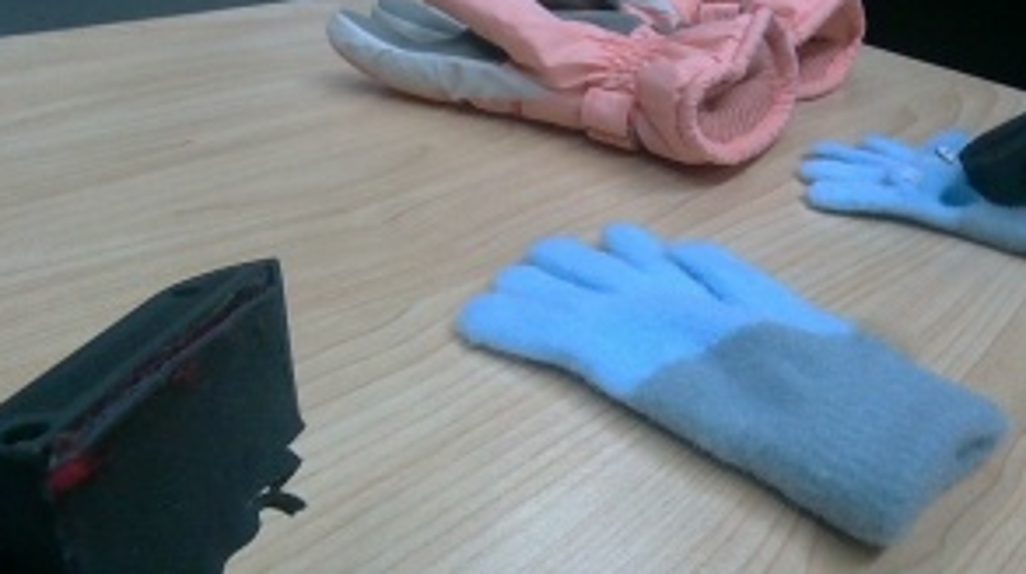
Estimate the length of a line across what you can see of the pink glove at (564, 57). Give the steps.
Physical span ≈ 21.5 cm
Endpoints: (335, 18), (794, 98)
Apparent span = √((794 − 335)² + (98 − 18)²) = 466 px
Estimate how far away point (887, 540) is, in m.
0.151
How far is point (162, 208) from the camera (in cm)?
26.1
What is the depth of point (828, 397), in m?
0.177
